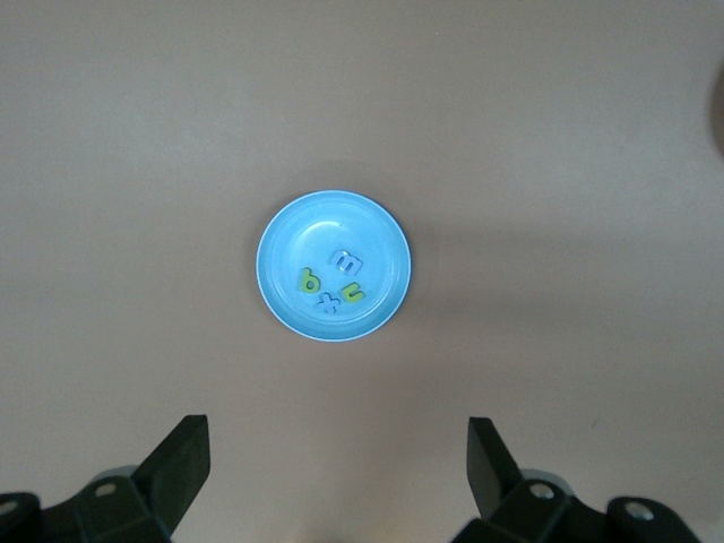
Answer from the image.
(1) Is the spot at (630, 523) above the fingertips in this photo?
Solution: No.
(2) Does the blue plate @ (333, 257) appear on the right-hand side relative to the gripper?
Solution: No.
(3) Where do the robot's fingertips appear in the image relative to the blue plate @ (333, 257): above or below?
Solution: Below.
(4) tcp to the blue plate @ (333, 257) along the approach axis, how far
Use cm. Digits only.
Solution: 42.8
